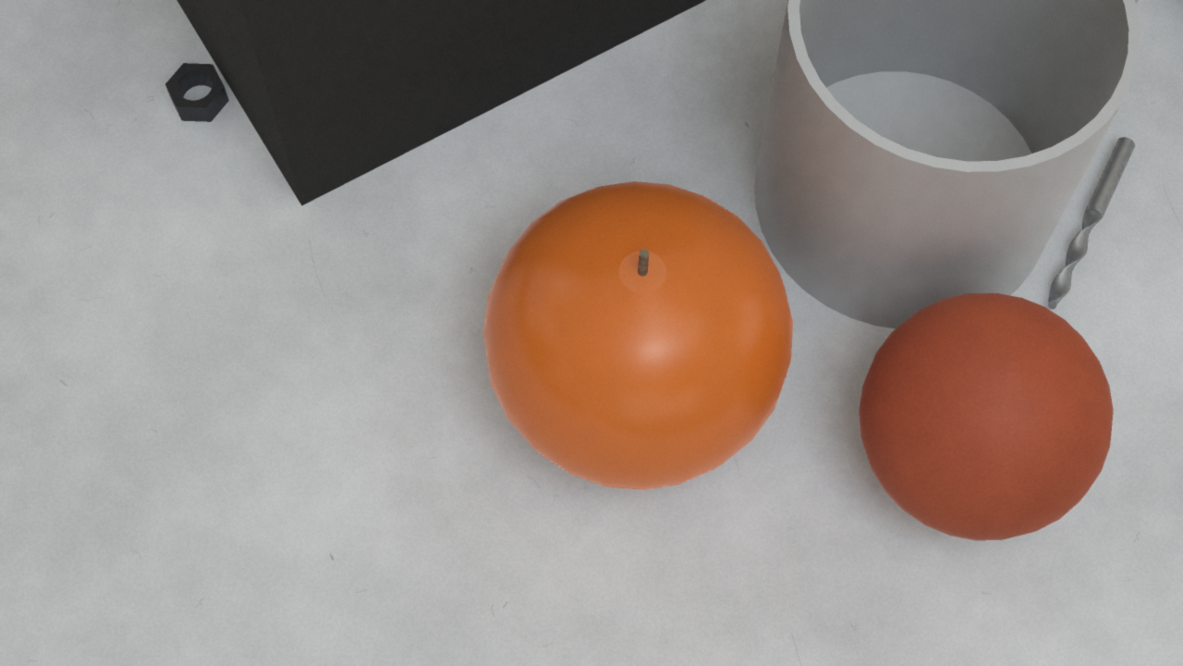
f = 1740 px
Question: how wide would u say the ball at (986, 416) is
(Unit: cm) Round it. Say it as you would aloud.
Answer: Six centimetres

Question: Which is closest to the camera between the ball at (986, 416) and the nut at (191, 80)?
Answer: The ball

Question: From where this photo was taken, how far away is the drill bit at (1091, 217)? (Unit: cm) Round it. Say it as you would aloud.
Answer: Fifty-three centimetres

